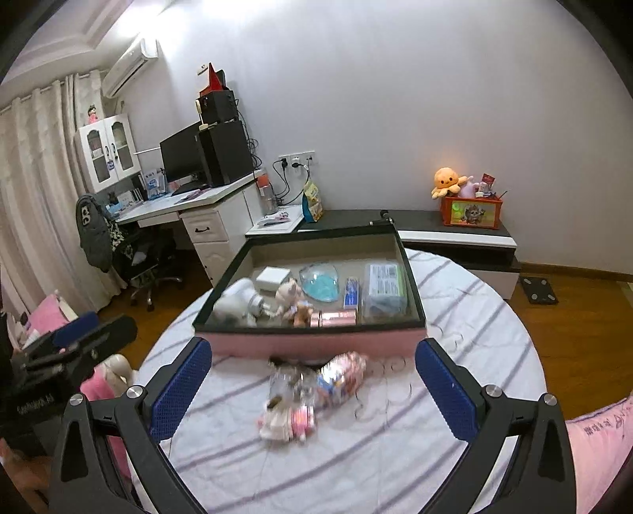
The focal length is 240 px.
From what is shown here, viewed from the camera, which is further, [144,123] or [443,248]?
[144,123]

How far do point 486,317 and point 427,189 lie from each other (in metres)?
1.20

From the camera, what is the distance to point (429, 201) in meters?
1.28

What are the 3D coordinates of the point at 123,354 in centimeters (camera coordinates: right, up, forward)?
(-135.7, -59.4, 129.4)

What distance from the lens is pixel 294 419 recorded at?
202 millimetres

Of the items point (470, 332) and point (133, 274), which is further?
point (133, 274)

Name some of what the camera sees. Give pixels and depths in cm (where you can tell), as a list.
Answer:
- scale (538, 290)
- orange toy box (470, 211): 102.6 cm
- shiny packet (342, 377): 21.0 cm
- low dark cabinet (454, 233): 104.2 cm

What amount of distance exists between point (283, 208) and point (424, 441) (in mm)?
1560

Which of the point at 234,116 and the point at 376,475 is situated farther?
the point at 234,116

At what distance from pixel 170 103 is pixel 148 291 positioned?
5.215 ft

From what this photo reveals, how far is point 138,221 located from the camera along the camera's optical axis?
145.0 centimetres

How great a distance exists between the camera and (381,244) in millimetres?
428

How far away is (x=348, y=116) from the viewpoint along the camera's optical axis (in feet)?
3.80

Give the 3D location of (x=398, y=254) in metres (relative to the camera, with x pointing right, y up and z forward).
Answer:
(0.144, 0.029, 0.390)

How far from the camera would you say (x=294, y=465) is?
175 mm

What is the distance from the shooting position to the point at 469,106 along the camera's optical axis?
0.87m

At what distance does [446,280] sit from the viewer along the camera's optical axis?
34.1cm

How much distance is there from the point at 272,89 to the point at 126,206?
1.75m
